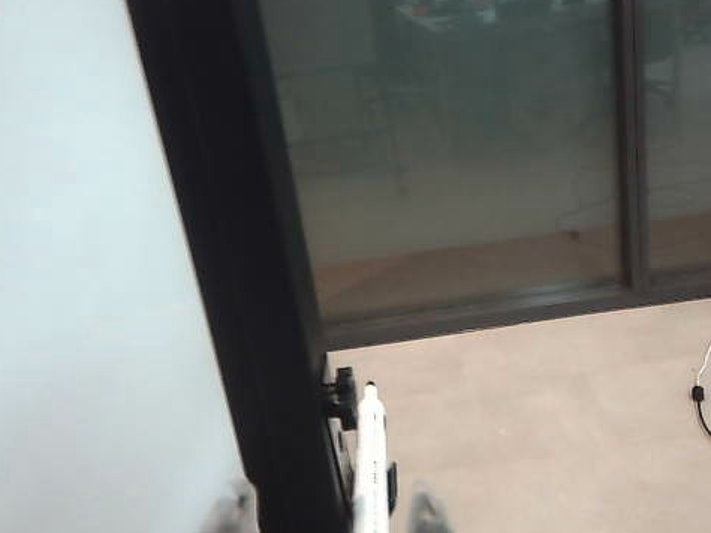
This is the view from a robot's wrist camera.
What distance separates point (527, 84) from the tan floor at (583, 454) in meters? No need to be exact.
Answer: about 1.0 metres
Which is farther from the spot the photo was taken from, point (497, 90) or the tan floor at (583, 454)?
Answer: point (497, 90)
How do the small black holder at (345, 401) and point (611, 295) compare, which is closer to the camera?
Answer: the small black holder at (345, 401)
